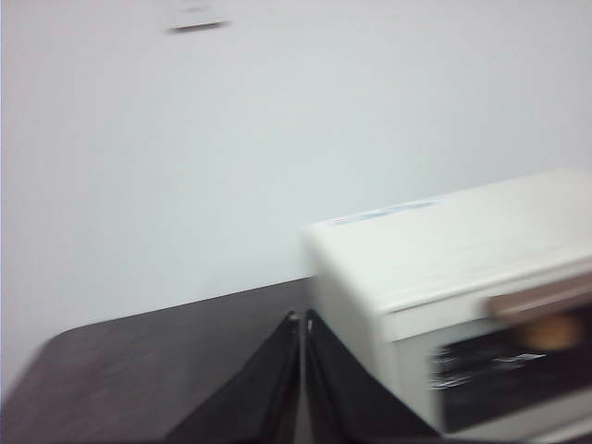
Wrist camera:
Question: Is the distance from the camera to the point at (502,260) smaller than the distance from the camera to the point at (118,191)? Return a boolean.
Answer: True

Question: So how far away from us is the point at (461,107) in this picture? Roughly is fine. Tell me briefly.
Answer: 78 cm, roughly.

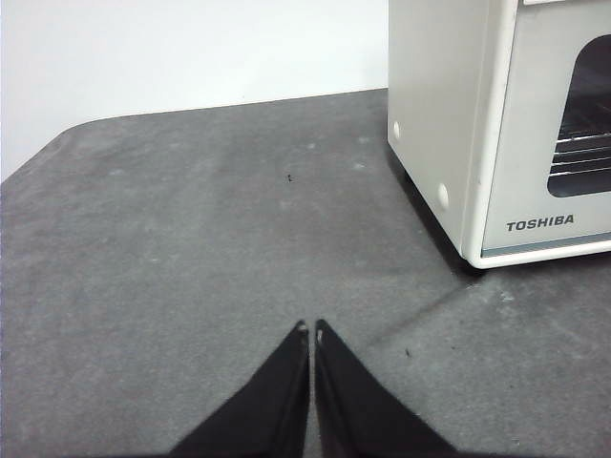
Question: Is the distance from the camera to the point at (255,357) smaller than the distance from the camera to the point at (509,62)? Return a boolean.
Answer: False

Question: So how far away from us is the point at (246,353) in this picture? Roughly is fine. Tell me briefly.
Answer: 27 cm, roughly.

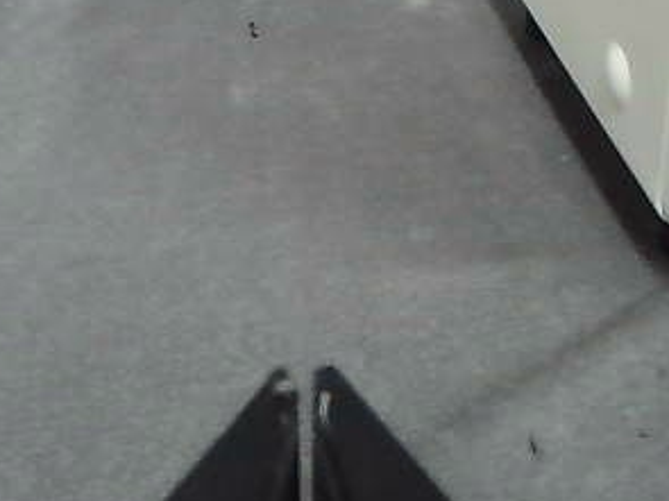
Question: Is the distance from the camera to the point at (524,302) smaller than the distance from the camera to the point at (504,53)? Return a boolean.
Answer: True

Question: So how far away from us is the point at (422,98) in this picture? Roughly is fine. Tell me briefly.
Answer: 39 cm, roughly.

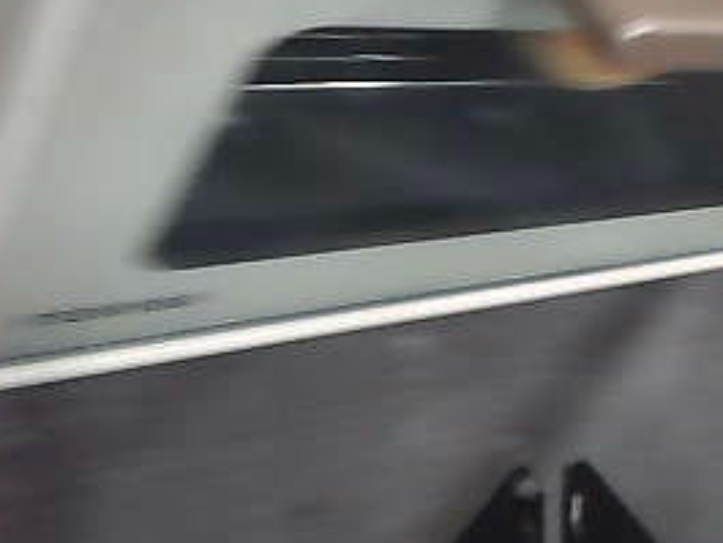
Question: So how far away from us is the point at (577,326) in this picture? Roughly is fine. Tell me briefly.
Answer: 43 cm, roughly.

